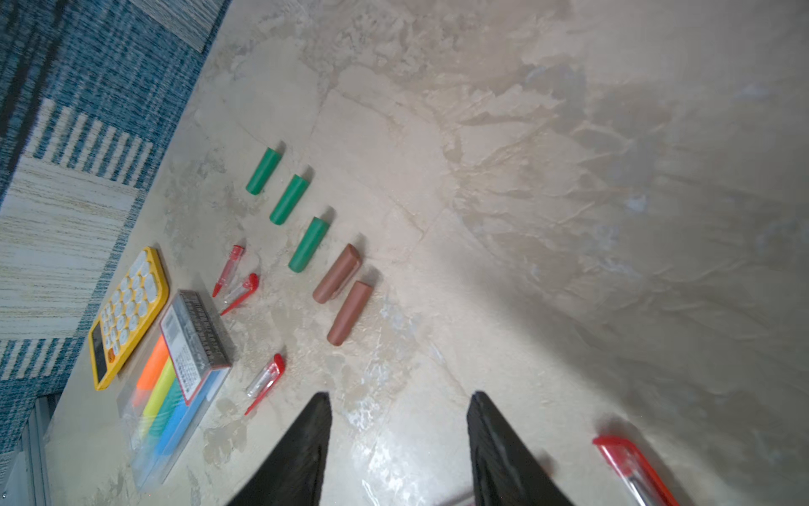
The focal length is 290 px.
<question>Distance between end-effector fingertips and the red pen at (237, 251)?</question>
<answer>Distance is 8.8 inches.</answer>
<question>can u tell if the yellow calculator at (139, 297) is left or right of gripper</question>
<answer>left</answer>
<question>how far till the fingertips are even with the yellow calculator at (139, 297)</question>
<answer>About 7.8 inches, forward only.</answer>
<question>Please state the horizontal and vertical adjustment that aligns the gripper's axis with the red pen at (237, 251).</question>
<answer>It's 5.8 inches left and 1.1 inches down.</answer>
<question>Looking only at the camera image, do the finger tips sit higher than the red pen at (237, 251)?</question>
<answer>No.</answer>
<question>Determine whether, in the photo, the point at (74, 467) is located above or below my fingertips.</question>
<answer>In the photo, the point at (74, 467) is below the fingertips.</answer>
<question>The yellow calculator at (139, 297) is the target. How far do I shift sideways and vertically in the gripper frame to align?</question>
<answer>It's 11.6 inches left and 3.9 inches down.</answer>
